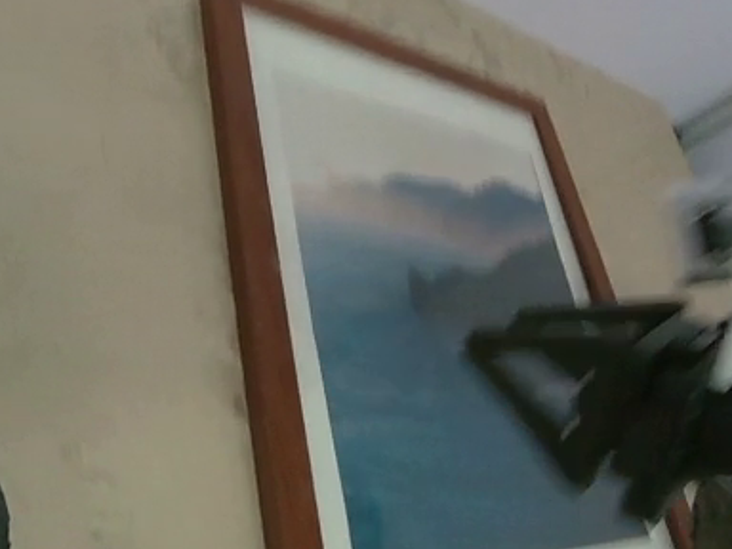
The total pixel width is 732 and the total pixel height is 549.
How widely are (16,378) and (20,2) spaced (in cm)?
20.3

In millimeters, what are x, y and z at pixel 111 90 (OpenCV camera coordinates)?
(-135, -97, 387)

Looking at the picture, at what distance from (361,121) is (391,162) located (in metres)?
0.036

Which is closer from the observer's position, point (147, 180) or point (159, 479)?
point (159, 479)

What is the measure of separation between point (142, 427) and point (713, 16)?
2.346 ft

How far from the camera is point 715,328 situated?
1.006ft

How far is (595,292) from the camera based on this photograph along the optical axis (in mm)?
600

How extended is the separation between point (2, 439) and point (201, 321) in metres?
0.108

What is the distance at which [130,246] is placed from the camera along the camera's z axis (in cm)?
35.4

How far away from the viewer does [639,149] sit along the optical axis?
31.08 inches

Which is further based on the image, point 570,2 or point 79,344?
point 570,2

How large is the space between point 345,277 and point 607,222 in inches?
13.00

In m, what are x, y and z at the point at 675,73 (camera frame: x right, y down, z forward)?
(0.347, -0.226, 0.841)

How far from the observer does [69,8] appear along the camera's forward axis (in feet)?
1.286

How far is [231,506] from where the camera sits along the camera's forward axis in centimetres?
32.9

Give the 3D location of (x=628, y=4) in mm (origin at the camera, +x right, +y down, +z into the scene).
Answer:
(255, -263, 728)

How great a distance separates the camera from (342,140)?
48.8 cm

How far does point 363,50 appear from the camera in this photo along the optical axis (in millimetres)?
549

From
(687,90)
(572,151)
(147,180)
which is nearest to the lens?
(147,180)

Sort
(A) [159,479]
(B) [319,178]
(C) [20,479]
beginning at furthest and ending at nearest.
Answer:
(B) [319,178] > (A) [159,479] > (C) [20,479]

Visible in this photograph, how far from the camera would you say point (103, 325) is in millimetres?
327
